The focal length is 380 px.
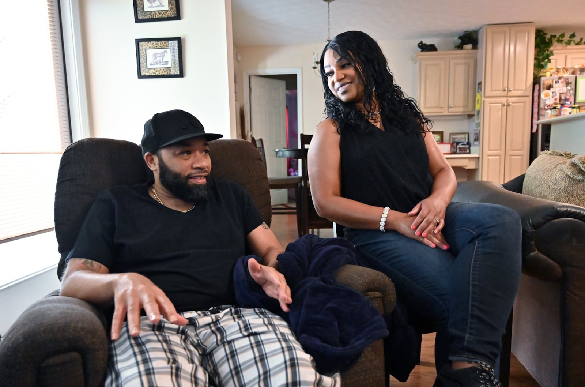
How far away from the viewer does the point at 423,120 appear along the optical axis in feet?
5.04

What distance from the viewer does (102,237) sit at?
1.13m

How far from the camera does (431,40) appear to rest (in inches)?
221

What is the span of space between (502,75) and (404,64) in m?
1.34

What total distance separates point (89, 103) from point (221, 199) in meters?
2.00

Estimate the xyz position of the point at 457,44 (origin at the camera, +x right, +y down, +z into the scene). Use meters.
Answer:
(2.38, -2.15, 5.50)

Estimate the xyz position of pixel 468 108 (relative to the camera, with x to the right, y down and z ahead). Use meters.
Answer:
(2.51, -1.21, 5.47)

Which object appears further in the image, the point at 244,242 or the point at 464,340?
the point at 244,242

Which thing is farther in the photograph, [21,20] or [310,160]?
[21,20]

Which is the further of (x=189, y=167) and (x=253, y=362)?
(x=189, y=167)

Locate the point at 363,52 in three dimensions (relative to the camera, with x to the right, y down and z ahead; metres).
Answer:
(0.26, -0.51, 1.40)

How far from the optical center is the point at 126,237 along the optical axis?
1162mm

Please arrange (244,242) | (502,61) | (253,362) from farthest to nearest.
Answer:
(502,61) > (244,242) > (253,362)

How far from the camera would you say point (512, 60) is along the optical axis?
5047 mm

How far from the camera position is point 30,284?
74.1 inches

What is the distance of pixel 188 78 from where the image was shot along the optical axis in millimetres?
2723

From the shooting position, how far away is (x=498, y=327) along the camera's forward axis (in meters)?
1.03

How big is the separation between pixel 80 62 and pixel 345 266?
2527mm

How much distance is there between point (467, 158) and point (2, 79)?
5.18 metres

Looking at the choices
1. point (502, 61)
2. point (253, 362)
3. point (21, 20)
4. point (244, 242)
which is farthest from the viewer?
point (502, 61)

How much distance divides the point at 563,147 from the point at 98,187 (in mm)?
3217

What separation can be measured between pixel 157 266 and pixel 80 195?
0.40 m

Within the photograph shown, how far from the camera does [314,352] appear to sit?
0.90 meters
